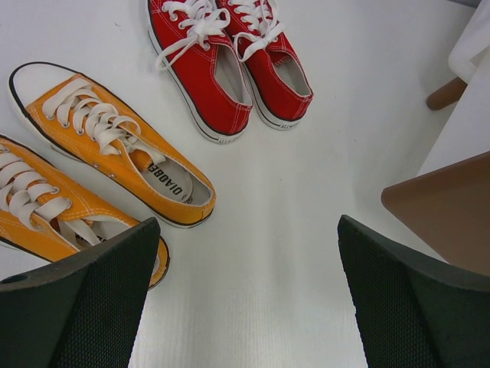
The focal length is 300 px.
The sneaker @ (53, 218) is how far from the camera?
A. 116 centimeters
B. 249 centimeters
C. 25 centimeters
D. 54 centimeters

C. 25 centimeters

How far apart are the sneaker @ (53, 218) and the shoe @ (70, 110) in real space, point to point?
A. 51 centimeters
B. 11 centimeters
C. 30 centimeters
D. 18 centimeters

B. 11 centimeters

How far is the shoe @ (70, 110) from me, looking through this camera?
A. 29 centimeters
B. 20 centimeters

A. 29 centimeters

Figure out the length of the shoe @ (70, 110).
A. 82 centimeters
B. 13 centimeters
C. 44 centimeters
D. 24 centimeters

D. 24 centimeters

